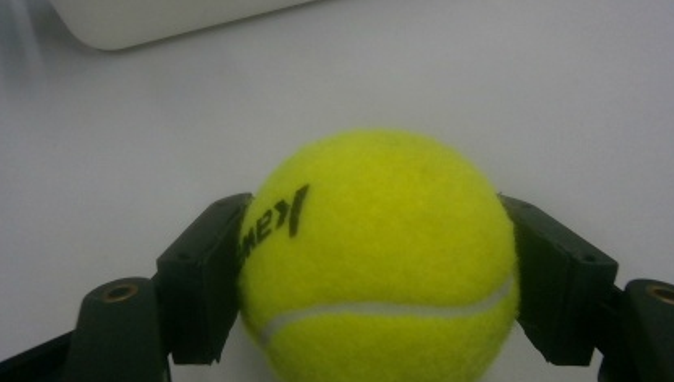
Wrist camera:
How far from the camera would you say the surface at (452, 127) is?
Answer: 0.173 m
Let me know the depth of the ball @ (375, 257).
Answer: 0.062 m
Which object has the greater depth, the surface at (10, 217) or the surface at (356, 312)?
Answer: the surface at (10, 217)
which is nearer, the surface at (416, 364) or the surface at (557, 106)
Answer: the surface at (416, 364)
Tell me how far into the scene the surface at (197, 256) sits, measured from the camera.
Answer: 0.067 m
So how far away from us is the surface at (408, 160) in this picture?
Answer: 0.071 m
